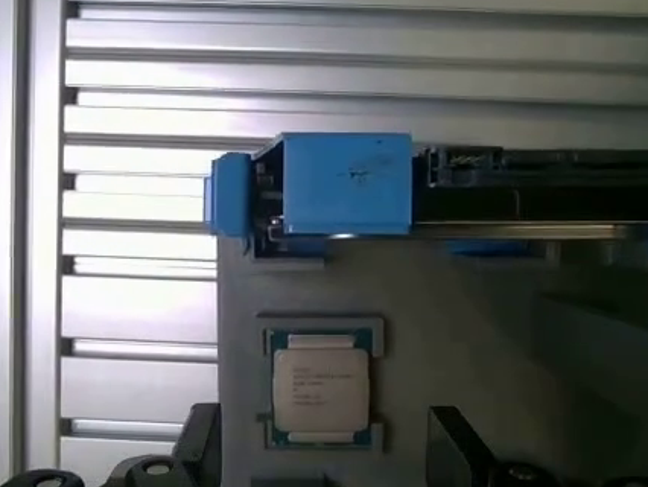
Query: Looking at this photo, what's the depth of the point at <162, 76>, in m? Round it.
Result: 0.28 meters
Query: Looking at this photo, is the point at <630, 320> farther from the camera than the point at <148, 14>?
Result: no
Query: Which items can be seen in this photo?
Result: The photo shows a processor chip, a grey holder, a blue component attached to a long dark part, a slotted silver metal surface, and black gripper fingers.
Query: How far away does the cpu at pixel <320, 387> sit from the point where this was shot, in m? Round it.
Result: 0.26 meters
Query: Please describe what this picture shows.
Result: A robot gripper's view shows a processor chip resting in a grey holder, with a blue and black assembly above it and a ridged silver metal surface behind.
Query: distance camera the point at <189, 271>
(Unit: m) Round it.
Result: 0.28 meters
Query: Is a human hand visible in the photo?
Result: No, none is visible.
